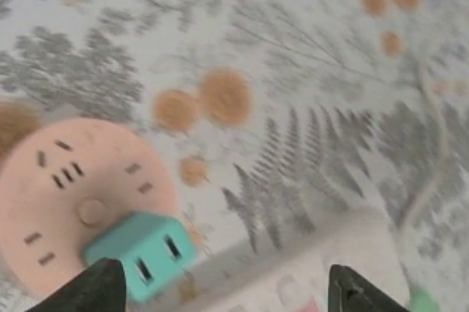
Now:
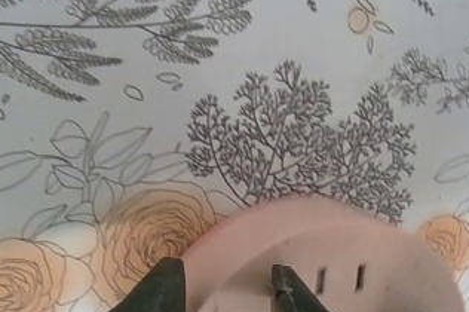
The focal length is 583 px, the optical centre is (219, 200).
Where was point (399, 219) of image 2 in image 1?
[140, 97]
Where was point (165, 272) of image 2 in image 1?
on the gripper
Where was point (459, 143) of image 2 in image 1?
[158, 50]
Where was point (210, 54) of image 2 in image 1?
out of view
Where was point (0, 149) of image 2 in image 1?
out of view
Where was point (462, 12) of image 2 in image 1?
out of view
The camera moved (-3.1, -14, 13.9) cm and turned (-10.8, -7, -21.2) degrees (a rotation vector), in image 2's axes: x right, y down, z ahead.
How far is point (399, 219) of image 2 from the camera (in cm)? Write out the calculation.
In image 1: (140, 97)
Lens distortion: small
With the camera's turn undone = (140, 97) rotated by (10.8, 7, 21.2) degrees = (273, -28)
Parallax in y = -28 − 219 = -247 px
Pixels from centre = -28 − 200 = -228 px
Depth = (focal length × move down − pixels from centre × move ahead) ÷ parallax = (583 × (-14) − (-228) × 13.9) ÷ (-247) = (-8162 − (-3169.2)) ÷ (-247) = -4992.8 ÷ (-247) = 20.2 cm
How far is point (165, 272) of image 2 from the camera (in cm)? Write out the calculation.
In image 1: it moves with the camera, so can't triangulate
Depth by eye ≈ 13.3 cm
